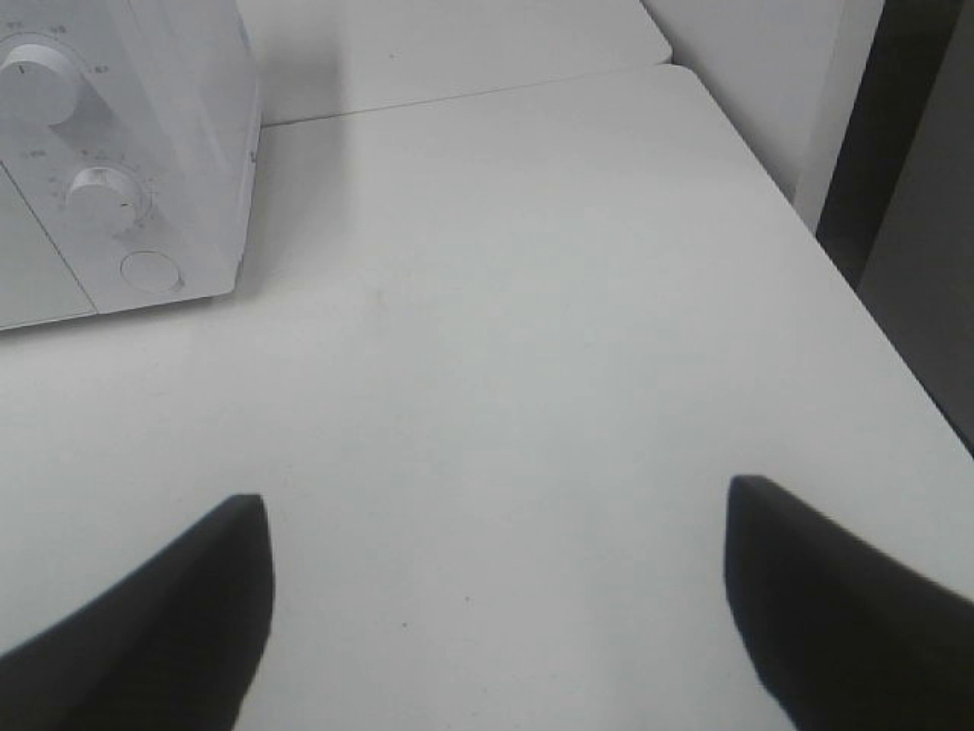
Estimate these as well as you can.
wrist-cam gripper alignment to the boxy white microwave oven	Left: 18.7 cm, up: 4.5 cm
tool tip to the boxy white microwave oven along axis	34.0 cm
